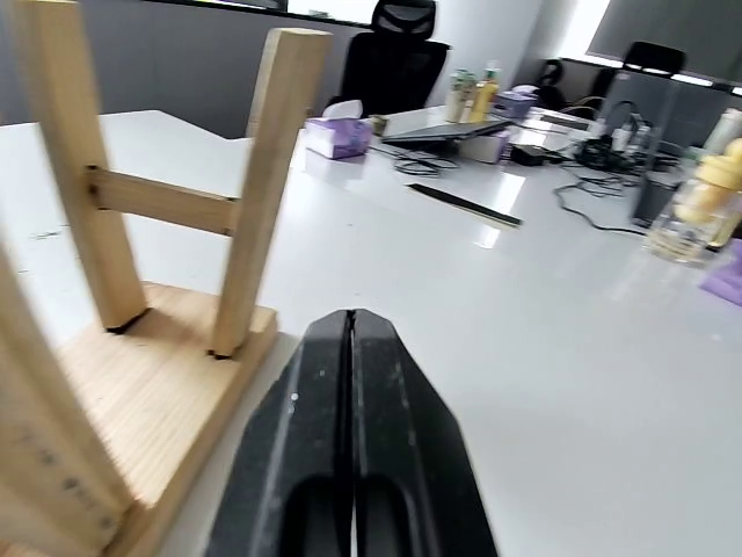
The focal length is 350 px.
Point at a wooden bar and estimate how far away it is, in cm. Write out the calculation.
Pixel: (117, 192)
Endpoints: (90, 186), (233, 217)
Size in pixels = sqrt((233 - 90)^2 + (217 - 186)^2) = 146 px
Real size: about 8.4 cm
Distance = focal length * real size / size in pixels = 350 * 8.4 / 146 = 20.1 cm
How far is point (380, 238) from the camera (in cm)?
50.3
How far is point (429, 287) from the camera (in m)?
0.423
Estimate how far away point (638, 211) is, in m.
0.687
